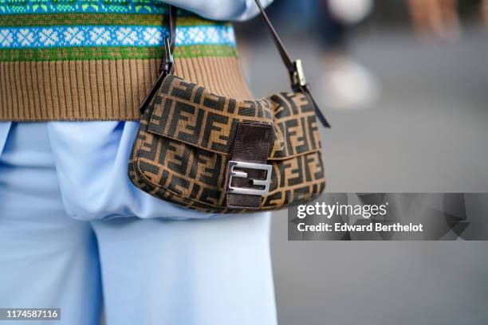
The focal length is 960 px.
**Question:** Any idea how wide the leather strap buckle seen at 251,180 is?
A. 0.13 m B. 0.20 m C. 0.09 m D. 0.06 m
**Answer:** D.

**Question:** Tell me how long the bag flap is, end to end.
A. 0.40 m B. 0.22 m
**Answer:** B.

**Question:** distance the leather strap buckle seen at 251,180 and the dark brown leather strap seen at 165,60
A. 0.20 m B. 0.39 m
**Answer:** A.

